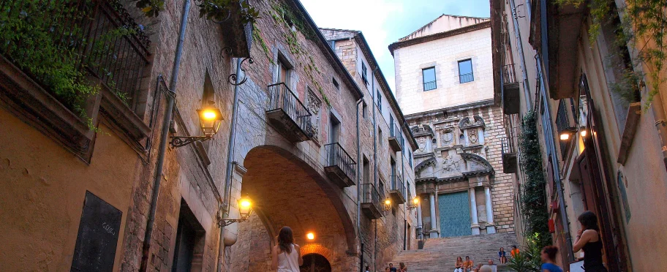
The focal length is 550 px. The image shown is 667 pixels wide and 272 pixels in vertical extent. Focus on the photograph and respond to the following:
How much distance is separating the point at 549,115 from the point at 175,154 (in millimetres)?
7735

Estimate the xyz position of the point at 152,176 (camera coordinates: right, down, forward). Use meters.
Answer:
(-1.99, 0.45, 6.00)

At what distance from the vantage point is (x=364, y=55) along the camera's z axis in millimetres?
23797

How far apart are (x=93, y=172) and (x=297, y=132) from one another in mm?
9378

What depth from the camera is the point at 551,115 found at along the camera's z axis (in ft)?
36.6

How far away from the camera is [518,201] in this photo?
20.8 m

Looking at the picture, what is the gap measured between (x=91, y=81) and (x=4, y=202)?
4.25 ft

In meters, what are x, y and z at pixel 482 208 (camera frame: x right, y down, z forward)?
(8.40, 4.11, 30.77)

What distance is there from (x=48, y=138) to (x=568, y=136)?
7.80 m

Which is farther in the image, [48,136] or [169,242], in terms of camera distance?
[169,242]

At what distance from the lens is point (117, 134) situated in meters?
5.17

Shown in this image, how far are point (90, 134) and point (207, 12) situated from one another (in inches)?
78.1

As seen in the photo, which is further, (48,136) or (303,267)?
(303,267)

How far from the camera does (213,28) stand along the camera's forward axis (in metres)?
9.12

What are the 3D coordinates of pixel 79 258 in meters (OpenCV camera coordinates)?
(-2.11, 1.02, 4.53)

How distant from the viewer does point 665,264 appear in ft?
15.9

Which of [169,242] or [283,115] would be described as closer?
[169,242]

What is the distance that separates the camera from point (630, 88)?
4465mm

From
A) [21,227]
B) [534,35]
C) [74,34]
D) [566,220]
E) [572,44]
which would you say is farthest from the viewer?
[566,220]

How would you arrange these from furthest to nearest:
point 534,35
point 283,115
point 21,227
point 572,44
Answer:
point 283,115
point 534,35
point 572,44
point 21,227

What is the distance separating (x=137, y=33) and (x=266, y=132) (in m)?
7.57

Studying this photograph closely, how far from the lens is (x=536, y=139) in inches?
579

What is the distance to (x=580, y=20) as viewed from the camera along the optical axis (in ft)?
20.7
